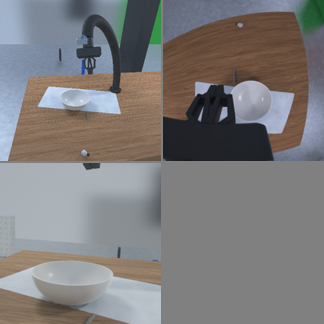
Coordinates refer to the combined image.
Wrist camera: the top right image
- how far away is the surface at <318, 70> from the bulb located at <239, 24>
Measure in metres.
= 1.289
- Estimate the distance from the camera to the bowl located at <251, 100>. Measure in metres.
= 0.451
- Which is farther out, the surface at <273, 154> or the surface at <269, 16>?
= surface at <273, 154>
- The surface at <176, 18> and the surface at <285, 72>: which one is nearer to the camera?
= surface at <285, 72>
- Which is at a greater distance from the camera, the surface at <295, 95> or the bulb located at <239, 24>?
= surface at <295, 95>
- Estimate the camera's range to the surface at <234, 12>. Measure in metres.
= 0.969
